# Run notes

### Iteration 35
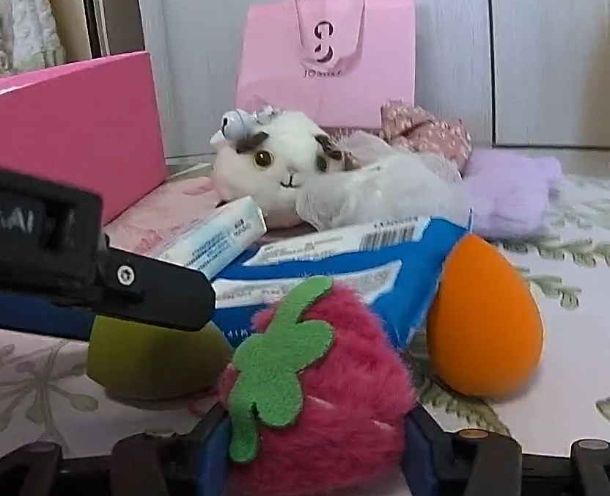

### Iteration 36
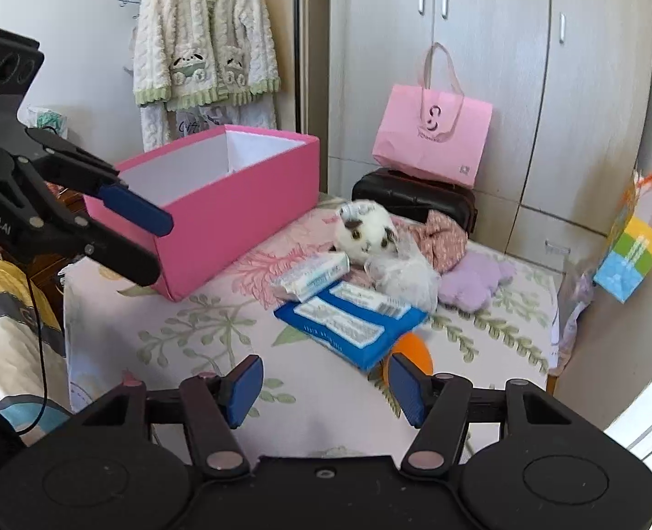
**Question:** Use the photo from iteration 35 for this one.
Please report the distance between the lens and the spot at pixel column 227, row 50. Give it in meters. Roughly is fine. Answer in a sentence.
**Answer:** In camera coordinates, the spot at pixel column 227, row 50 has a depth of 1.06 metres.

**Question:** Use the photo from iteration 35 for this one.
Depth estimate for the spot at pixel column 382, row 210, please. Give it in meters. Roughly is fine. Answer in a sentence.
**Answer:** From where the picture was taken, the spot at pixel column 382, row 210 is about 0.24 metres away.

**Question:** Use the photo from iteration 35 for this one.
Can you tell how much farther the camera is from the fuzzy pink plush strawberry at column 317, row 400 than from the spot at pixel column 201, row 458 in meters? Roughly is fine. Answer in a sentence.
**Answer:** The camera's distance to the fuzzy pink plush strawberry at column 317, row 400 is greater than its distance to the spot at pixel column 201, row 458 by 0.02 metres.

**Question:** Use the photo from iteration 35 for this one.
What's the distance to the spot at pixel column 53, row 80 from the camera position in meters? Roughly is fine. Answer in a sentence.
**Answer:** Measured from the camera, the spot at pixel column 53, row 80 is 0.29 metres away.

